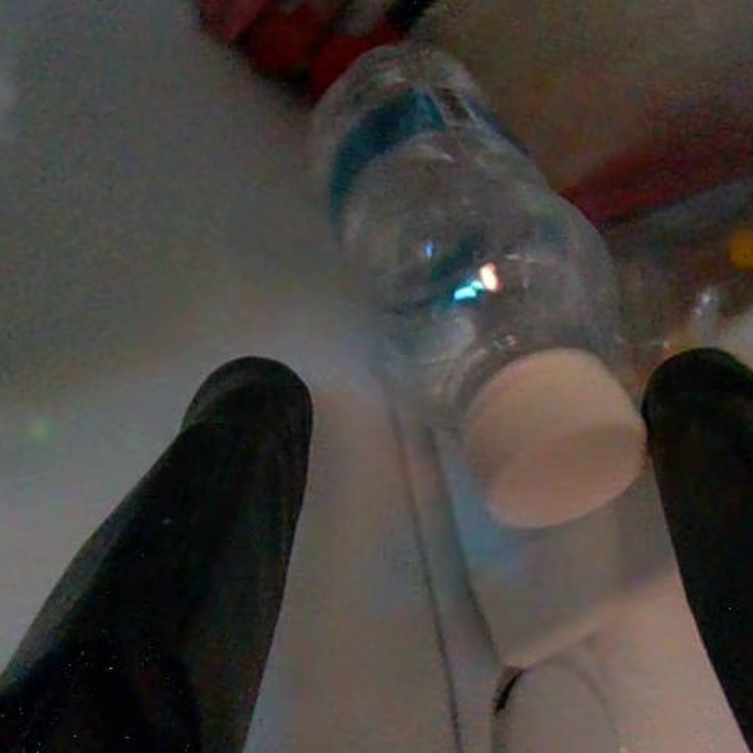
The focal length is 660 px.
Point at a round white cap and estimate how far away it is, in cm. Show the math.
Position in the image: (552, 431)
Edge pixels: (472, 472), (632, 401)
Apparent size = √((632 - 472)² + (472 - 401)²) = 175 px
Real size ≈ 2.6 cm
Distance = focal length · real size / apparent size = 660 · 2.6 / 175 = 9.8 cm
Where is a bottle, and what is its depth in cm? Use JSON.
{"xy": [487, 278], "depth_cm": 11.3}
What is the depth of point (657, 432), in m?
0.096
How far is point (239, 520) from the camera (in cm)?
6.7
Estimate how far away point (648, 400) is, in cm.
10.0
